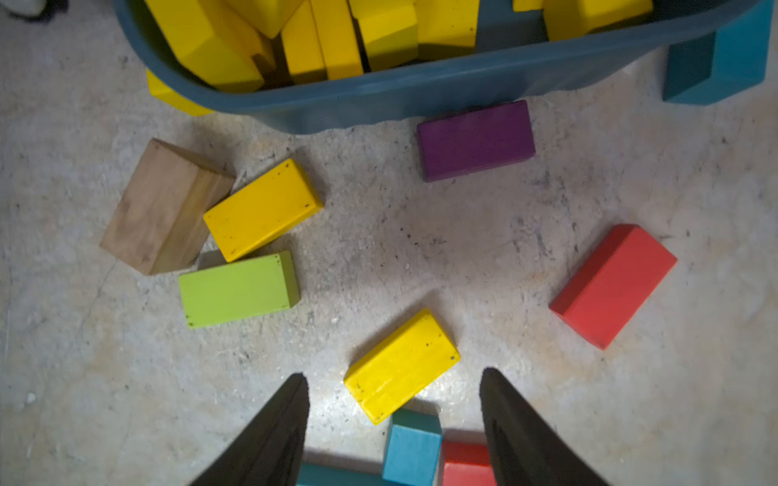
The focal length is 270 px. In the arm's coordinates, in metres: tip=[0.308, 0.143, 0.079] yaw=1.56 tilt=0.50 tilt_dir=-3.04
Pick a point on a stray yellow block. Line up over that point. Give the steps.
Stray yellow block: at (417, 353)
Where the gripper would land: (399, 342)
Offset right in the picture ≈ 0.010 m
Offset up in the picture ≈ -0.005 m
Picture right, in the arm's axes = (cos(yaw), sin(yaw)) = (cos(1.56), sin(1.56)) = (0.011, 1.000)
Picture up, in the arm's axes = (-sin(yaw), cos(yaw)) = (-1.000, 0.011)
Move = offset right × picture right + offset up × picture up = 0.010 × (0.011, 1.000) + (-0.005) × (-1.000, 0.011) = (0.005, 0.010) m
New position = tip + move = (0.308, 0.143) + (0.005, 0.010) = (0.313, 0.153) m
Length of the move = √(0.005² + 0.010²) = 0.011 m
Lined up before moving (within 0.02 m)? 0.011 < 0.02, so yes
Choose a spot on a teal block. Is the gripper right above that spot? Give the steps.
Teal block: at (414, 432)
Where the gripper would land: (399, 342)
Offset right in the picture ≈ 0.008 m
Offset up in the picture ≈ -0.046 m
Picture right, in the arm's axes = (cos(yaw), sin(yaw)) = (cos(1.56), sin(1.56)) = (0.011, 1.000)
Picture up, in the arm's axes = (-sin(yaw), cos(yaw)) = (-1.000, 0.011)
Move = offset right × picture right + offset up × picture up = 0.008 × (0.011, 1.000) + (-0.046) × (-1.000, 0.011) = (0.046, 0.007) m
New position = tip + move = (0.308, 0.143) + (0.046, 0.007) = (0.354, 0.150) m
Length of the move = √(0.046² + 0.007²) = 0.047 m
Lined up (within 0.02 m)? 0.047 ≥ 0.02, so no
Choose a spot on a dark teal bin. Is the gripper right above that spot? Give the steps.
Dark teal bin: at (449, 95)
Where the gripper would land: (399, 342)
Offset right in the picture ≈ 0.024 m
Offset up in the picture ≈ 0.114 m
Picture right, in the arm's axes = (cos(yaw), sin(yaw)) = (cos(1.56), sin(1.56)) = (0.011, 1.000)
Picture up, in the arm's axes = (-sin(yaw), cos(yaw)) = (-1.000, 0.011)
Move = offset right × picture right + offset up × picture up = 0.024 × (0.011, 1.000) + 0.114 × (-1.000, 0.011) = (-0.114, 0.025) m
New position = tip + move = (0.308, 0.143) + (-0.114, 0.025) = (0.194, 0.168) m
Length of the move = √((-0.114)² + 0.025²) = 0.117 m
Lined up (within 0.02 m)? 0.117 ≥ 0.02, so no
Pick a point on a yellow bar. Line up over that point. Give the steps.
Yellow bar: at (341, 31)
Where the gripper would land: (399, 342)
Offset right in the picture ≈ -0.024 m
Offset up in the picture ≈ 0.134 m
Picture right, in the arm's axes = (cos(yaw), sin(yaw)) = (cos(1.56), sin(1.56)) = (0.011, 1.000)
Picture up, in the arm's axes = (-sin(yaw), cos(yaw)) = (-1.000, 0.011)
Move = offset right × picture right + offset up × picture up = -0.024 × (0.011, 1.000) + 0.134 × (-1.000, 0.011) = (-0.134, -0.023) m
New position = tip + move = (0.308, 0.143) + (-0.134, -0.023) = (0.174, 0.120) m
Length of the move = √((-0.134)² + (-0.023)²) = 0.136 m
Lined up before moving (within 0.02 m)? 0.136 ≥ 0.02, so no
